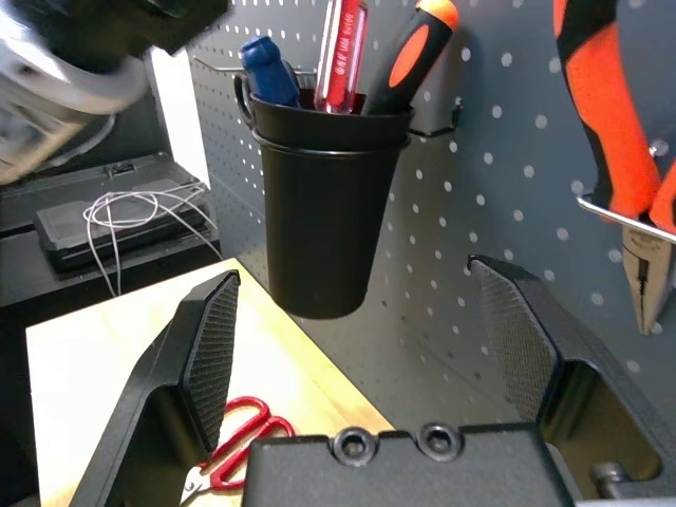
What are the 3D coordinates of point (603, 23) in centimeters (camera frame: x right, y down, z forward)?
(7.9, -6.7, 11.9)

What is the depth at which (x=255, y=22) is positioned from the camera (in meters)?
0.351

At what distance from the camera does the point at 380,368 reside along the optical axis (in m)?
0.365

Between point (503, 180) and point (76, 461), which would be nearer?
point (503, 180)

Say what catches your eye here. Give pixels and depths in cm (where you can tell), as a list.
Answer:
- black cup (324, 201): 18.7 cm
- blue-handled screwdriver (267, 64)

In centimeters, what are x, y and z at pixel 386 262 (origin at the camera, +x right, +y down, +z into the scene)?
(4.0, 0.7, 30.5)

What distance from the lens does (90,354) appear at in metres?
0.453

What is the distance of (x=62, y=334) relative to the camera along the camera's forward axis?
477mm

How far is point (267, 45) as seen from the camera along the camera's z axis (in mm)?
177

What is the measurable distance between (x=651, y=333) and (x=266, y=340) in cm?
37.0

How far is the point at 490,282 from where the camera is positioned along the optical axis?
4.56 inches

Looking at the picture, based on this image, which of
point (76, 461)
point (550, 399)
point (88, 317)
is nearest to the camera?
point (550, 399)

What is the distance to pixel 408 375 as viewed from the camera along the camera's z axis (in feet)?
1.094

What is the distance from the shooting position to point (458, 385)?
0.932 ft

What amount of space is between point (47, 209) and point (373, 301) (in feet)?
2.515

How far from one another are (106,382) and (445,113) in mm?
413

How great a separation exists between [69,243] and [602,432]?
2.641ft
